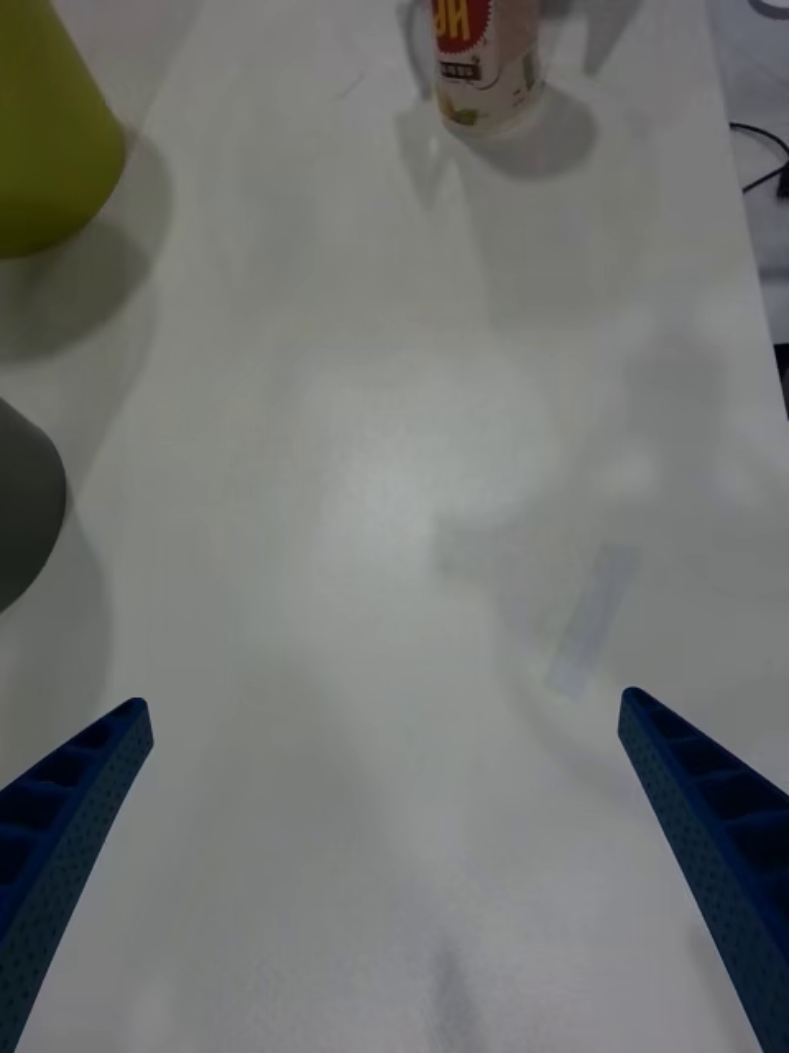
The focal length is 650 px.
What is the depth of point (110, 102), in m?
0.529
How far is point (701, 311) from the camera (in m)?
0.362
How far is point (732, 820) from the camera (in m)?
0.105
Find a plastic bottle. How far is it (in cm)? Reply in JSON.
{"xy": [482, 61], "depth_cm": 37.1}
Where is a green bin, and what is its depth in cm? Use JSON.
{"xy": [48, 132], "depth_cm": 43.0}
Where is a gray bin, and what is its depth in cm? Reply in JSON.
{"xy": [25, 492], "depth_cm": 37.8}
